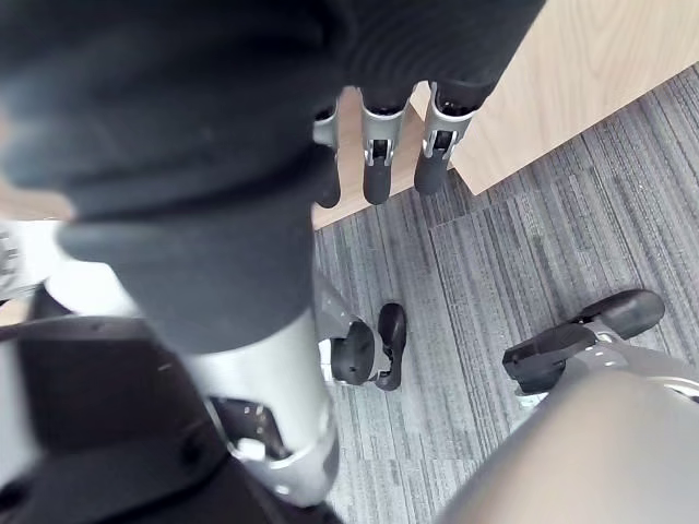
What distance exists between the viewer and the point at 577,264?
22.83 inches

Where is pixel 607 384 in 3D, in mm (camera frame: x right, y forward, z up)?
(143, 177, -60)

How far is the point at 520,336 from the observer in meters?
0.612

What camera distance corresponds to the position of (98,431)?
2.95 inches

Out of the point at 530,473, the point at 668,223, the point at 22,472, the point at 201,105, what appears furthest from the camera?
the point at 668,223

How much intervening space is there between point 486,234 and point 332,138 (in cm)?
62.5

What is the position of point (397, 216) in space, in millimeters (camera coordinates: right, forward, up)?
(134, 792, 137)

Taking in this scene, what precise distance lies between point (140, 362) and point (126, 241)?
2.49 inches

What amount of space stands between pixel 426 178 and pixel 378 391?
66.1cm

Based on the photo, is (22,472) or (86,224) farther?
(22,472)

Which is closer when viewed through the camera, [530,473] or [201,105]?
[201,105]

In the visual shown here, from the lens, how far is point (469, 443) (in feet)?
2.085

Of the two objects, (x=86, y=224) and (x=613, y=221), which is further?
(x=613, y=221)

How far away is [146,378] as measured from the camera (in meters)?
0.090

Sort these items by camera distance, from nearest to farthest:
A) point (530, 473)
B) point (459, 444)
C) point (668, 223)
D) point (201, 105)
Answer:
point (201, 105) < point (530, 473) < point (668, 223) < point (459, 444)

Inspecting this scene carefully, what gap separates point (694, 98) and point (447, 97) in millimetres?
704

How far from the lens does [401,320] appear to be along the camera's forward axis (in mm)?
731

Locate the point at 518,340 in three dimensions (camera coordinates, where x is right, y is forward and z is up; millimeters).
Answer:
(329, 614, -123)

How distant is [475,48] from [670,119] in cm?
72.9

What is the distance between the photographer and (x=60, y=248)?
5.0 centimetres

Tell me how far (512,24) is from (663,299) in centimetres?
65.4

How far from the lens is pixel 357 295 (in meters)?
0.821

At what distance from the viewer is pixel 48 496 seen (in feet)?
0.216
